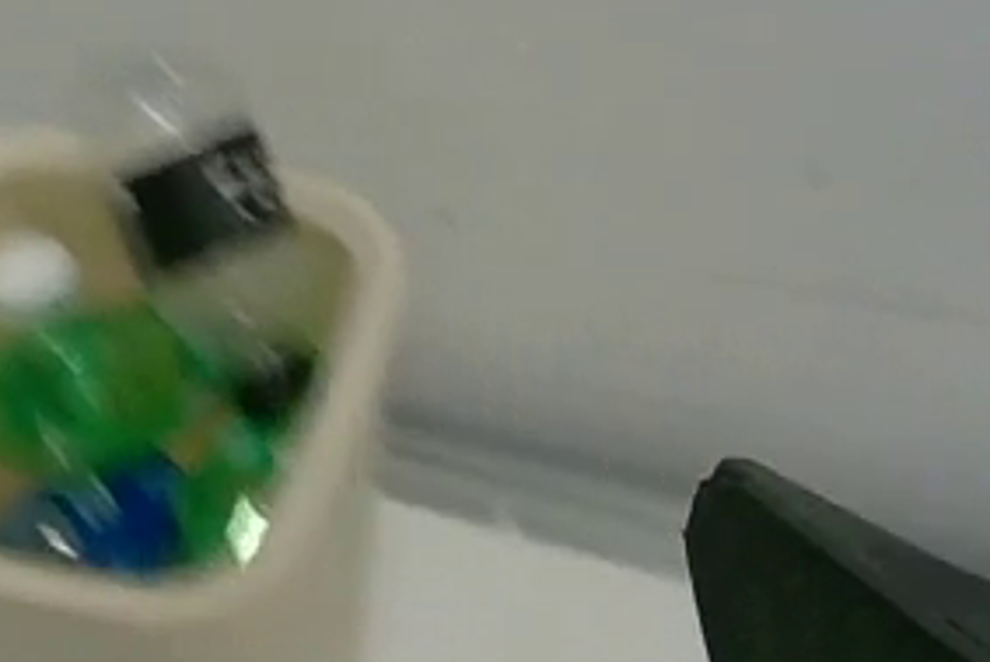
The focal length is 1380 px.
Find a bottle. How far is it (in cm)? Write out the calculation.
Position in the image: (229, 187)
Opposite edges: (132, 240), (277, 179)
Span in the image = √((277 - 132)² + (240 - 179)²) = 157 px
Real span ≈ 5.6 cm
Distance from the camera = focal length × real span / span in the image = 1380 × 5.6 / 157 = 49.2 cm
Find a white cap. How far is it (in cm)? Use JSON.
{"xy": [29, 274], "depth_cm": 53.8}
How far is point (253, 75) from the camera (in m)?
0.694
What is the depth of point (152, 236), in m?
0.489
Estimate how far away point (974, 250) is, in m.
0.614
